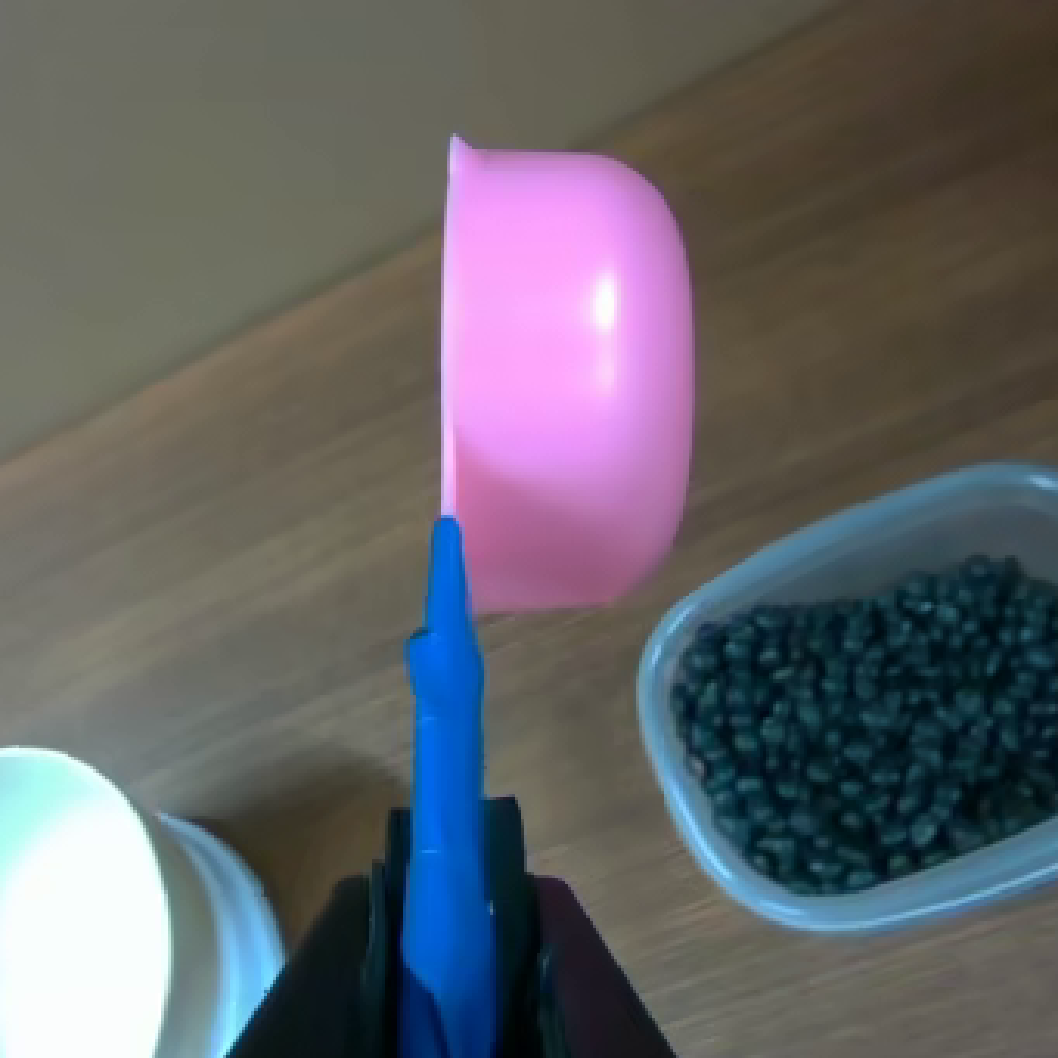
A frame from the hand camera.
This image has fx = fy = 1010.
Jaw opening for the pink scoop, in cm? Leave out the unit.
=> 3.5
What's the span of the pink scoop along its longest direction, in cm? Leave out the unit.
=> 6.4
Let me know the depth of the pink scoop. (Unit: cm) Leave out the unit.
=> 12.8
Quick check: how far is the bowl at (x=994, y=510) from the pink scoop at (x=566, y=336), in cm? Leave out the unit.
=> 25.6
